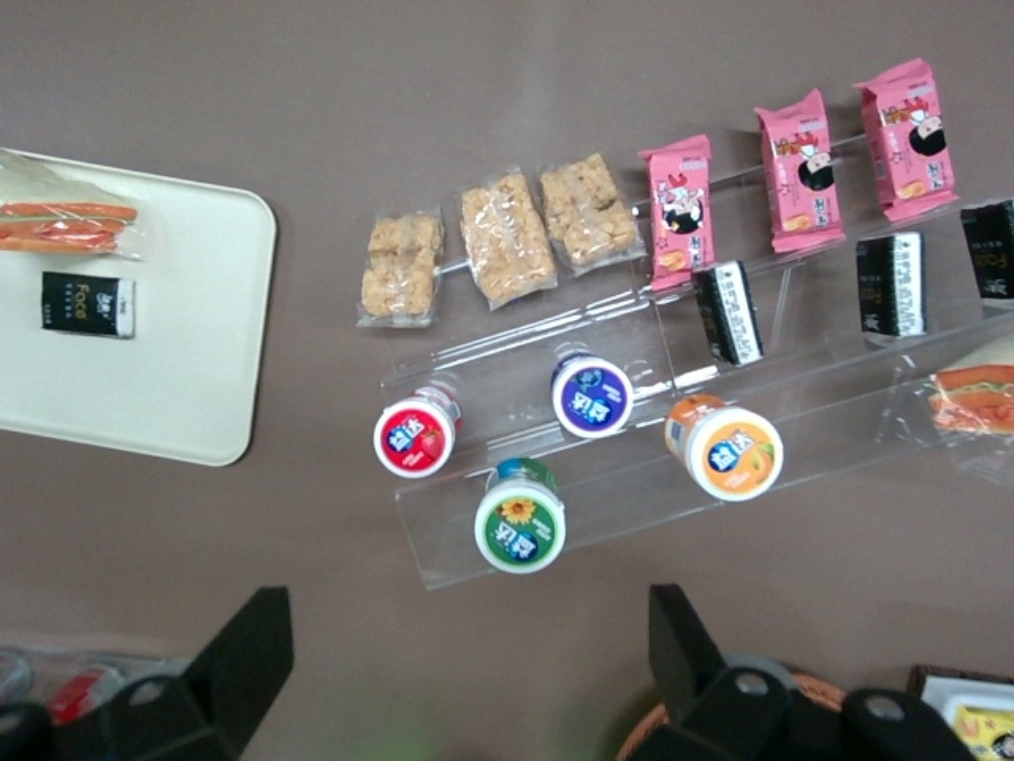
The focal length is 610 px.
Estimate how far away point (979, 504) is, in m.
0.59
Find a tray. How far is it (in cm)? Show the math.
Location: (170, 392)
Edges: (107, 446), (154, 176)
Size in the image = sqrt((154 - 107)^2 + (446 - 176)^2) = 274 px
Physical size ≈ 26.8 cm
Distance = focal length * physical size / size in the image = 610 * 26.8 / 274 = 59.7 cm
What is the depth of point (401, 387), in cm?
59.2
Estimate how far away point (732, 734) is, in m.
0.08
